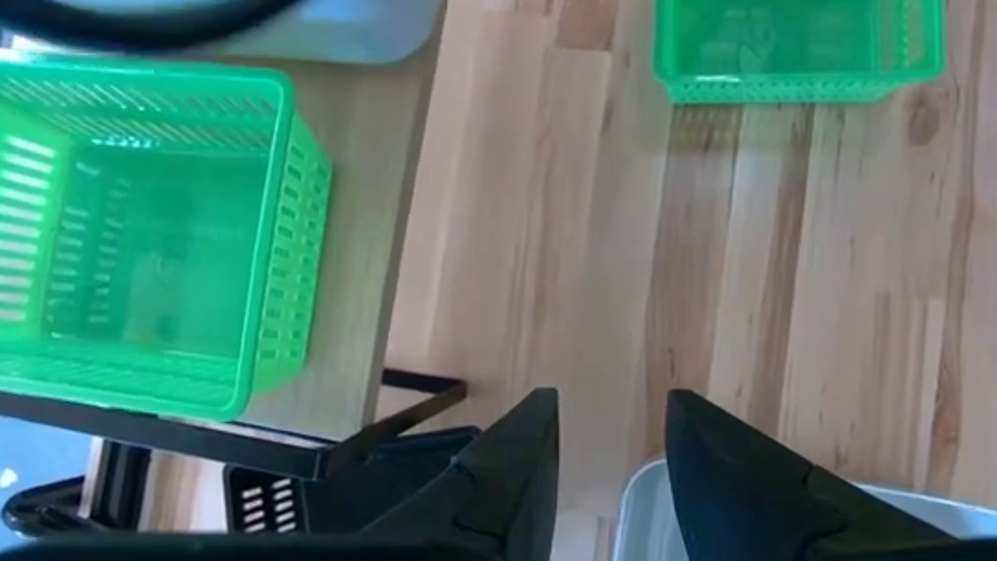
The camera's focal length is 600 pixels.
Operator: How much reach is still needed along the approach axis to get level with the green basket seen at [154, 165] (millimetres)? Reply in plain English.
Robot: Counting only the direction the gripper points, the green basket seen at [154, 165] is ahead of the jaw tips by 162 mm.
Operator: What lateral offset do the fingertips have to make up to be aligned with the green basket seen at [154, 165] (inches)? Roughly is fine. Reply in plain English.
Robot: Laterally, the green basket seen at [154, 165] lies away from the gripper tips by 7 in to the left.
